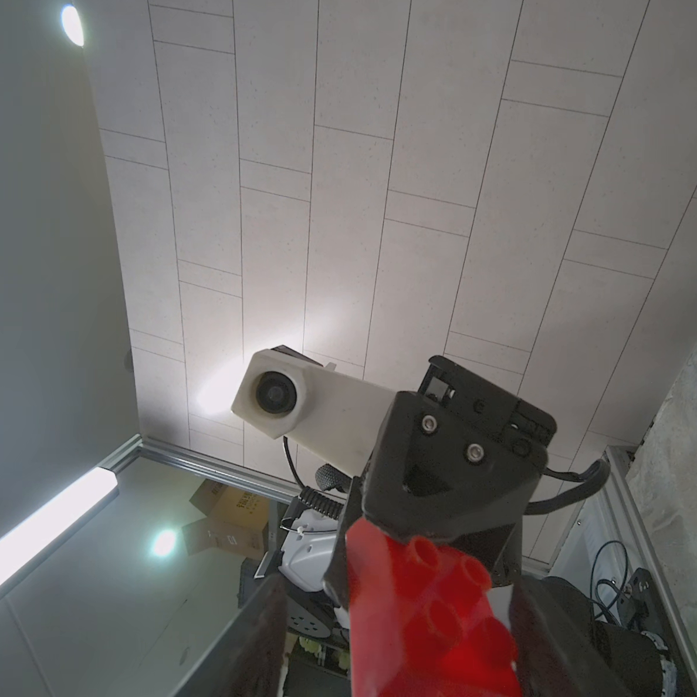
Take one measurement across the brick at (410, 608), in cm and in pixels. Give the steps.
True span ≈ 3.5 cm
Edges: (349, 611), (489, 605)
Span in the image = √((489 - 349)² + (611 - 605)²) = 140 px
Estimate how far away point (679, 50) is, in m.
0.444
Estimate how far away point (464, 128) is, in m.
0.523
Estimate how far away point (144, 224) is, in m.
0.699
